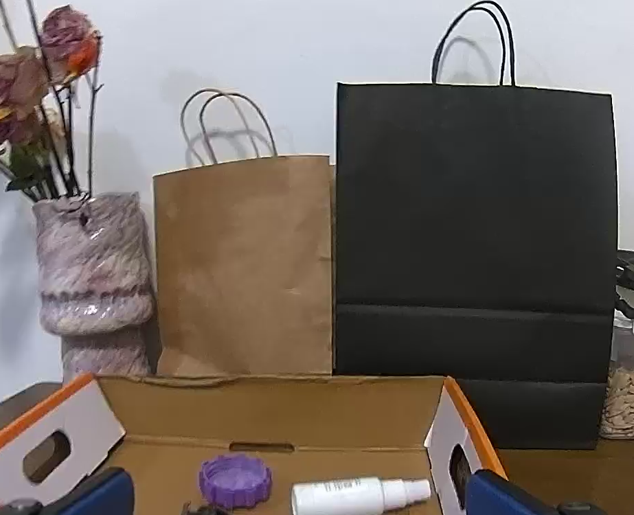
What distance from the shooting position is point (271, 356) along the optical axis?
0.504 metres

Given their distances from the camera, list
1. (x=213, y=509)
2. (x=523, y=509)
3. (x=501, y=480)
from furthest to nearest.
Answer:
(x=213, y=509), (x=501, y=480), (x=523, y=509)

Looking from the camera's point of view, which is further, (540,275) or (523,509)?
(540,275)

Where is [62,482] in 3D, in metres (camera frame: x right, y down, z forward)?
(-0.199, 0.167, 0.333)

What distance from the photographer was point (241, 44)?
22.25 inches

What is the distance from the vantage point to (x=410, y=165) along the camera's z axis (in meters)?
0.439

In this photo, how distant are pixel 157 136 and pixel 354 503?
47.7cm

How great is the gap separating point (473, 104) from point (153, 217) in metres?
0.387

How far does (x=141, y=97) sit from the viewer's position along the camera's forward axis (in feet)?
1.951

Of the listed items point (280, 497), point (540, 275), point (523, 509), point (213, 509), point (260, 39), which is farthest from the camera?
point (260, 39)

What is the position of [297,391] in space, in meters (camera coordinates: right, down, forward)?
(-0.016, 0.114, 0.427)

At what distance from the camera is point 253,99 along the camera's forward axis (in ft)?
1.865

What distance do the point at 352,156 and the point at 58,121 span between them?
33.8 centimetres

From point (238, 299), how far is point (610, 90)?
0.478m

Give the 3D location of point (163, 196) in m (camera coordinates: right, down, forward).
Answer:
(-0.172, -0.073, 0.562)

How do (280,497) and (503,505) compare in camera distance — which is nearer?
(503,505)

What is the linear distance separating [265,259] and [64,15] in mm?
319

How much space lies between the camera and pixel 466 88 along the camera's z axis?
427mm

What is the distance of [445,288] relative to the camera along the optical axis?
0.435 metres

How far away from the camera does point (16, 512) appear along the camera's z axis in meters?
0.072

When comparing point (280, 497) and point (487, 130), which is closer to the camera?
point (280, 497)

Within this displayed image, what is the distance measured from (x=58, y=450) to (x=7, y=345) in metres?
0.409

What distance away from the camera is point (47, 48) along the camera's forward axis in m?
0.395
